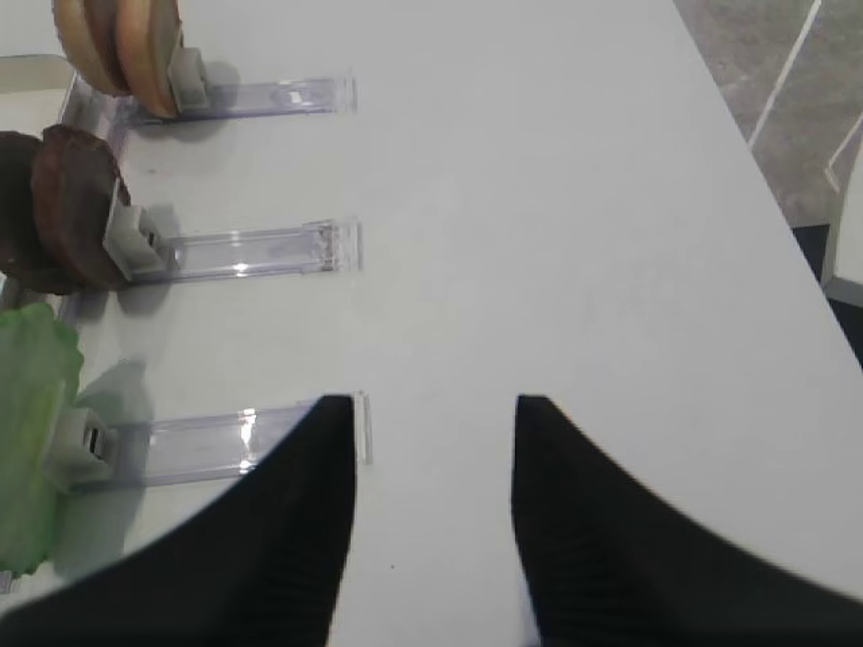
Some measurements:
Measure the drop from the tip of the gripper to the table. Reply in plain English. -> The fingertips are 203 mm off the table.
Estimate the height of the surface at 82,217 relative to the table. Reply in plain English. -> The surface at 82,217 is 62 mm above the table.
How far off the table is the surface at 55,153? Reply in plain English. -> Measured up from the table, the surface at 55,153 is at 91 mm.
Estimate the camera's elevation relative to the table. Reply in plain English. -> The lens's height over the table is 320 mm.
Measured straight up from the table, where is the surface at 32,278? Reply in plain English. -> Measured up from the table, the surface at 32,278 is at 44 mm.
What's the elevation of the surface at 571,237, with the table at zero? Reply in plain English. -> Relative to the table, the height of the surface at 571,237 is 0 mm.
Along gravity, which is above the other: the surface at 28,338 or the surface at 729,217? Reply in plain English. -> Of the surface at 28,338 and the surface at 729,217, the surface at 28,338 is higher.
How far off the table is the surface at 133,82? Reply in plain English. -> Relative to the table, the height of the surface at 133,82 is 51 mm.
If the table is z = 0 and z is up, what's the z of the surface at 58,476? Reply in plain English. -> The surface at 58,476 is 22 mm above the table.
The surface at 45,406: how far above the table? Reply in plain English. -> The surface at 45,406 is 50 mm above the table.
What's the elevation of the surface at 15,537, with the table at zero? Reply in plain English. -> Relative to the table, the height of the surface at 15,537 is 52 mm.
